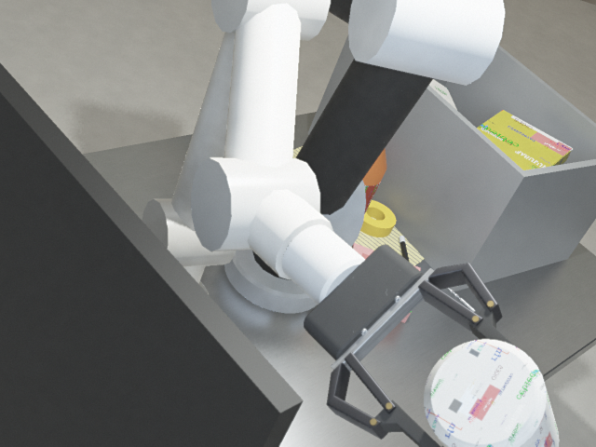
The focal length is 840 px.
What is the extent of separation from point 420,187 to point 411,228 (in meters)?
0.069

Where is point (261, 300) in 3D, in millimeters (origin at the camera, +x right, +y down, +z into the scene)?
(-47, 98, 1072)

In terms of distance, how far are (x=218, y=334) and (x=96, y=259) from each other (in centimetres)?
13.1

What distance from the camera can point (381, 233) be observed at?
1285 mm

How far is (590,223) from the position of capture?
138.2 cm

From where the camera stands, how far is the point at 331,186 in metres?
0.972

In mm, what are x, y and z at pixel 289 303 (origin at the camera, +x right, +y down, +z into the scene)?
(-11, 101, 1073)

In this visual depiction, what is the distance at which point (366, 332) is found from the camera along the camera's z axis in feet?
1.989

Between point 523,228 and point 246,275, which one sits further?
point 523,228

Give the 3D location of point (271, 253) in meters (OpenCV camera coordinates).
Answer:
(-0.021, 0.024, 0.659)

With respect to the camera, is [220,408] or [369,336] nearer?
[220,408]

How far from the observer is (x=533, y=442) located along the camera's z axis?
19.55 inches

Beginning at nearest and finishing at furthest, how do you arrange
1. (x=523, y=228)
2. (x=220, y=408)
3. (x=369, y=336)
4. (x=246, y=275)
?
1. (x=220, y=408)
2. (x=369, y=336)
3. (x=246, y=275)
4. (x=523, y=228)

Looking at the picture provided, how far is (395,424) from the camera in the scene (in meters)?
0.564

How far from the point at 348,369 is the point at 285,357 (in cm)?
42.6

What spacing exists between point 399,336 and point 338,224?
20.1 centimetres

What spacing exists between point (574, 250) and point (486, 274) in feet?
0.909

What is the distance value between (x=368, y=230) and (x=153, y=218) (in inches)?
17.50

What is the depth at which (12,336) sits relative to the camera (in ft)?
2.449

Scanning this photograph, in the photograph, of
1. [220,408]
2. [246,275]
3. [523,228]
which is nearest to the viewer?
[220,408]

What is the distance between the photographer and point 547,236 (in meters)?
1.311

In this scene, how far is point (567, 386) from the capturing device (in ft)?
7.109

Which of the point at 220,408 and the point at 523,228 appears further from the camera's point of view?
the point at 523,228
